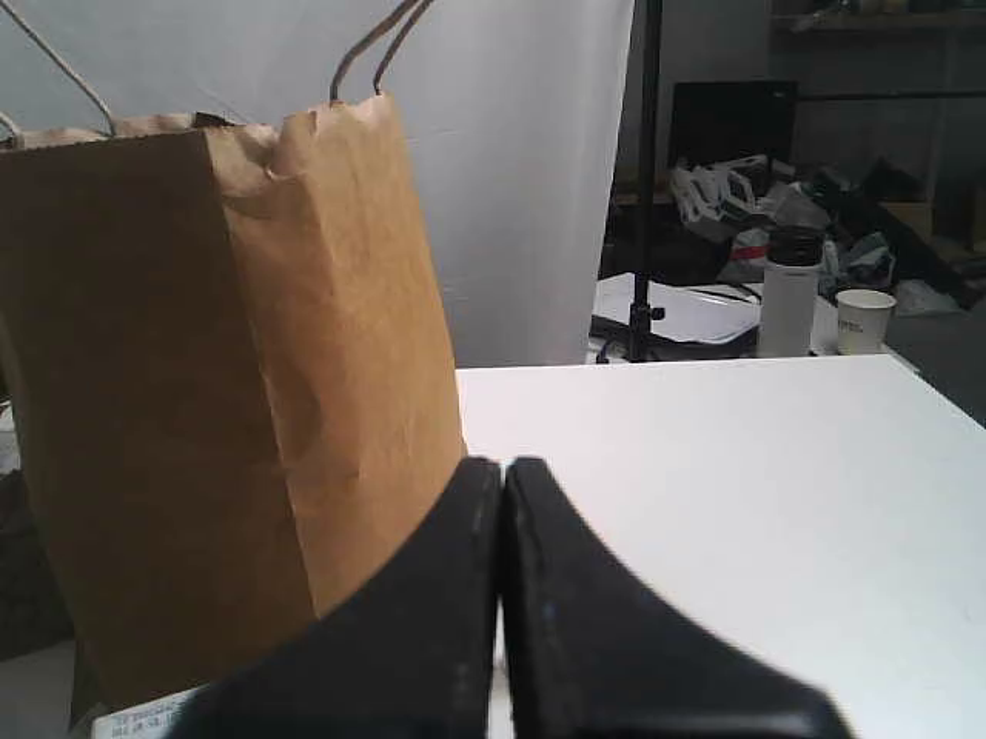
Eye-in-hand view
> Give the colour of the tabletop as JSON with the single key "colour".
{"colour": "white"}
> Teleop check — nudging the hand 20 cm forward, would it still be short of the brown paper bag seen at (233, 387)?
no
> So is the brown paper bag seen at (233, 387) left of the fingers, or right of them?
Should be left.
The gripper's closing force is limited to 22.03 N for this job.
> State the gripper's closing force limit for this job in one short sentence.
The closing force limit is 22.03 N.
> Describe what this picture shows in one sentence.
A dark gripper points out over a white table with a large brown paper bag standing on the left, and a bottle, a paper cup and assorted clutter are in the background.
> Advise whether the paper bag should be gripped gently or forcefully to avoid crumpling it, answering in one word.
Gently
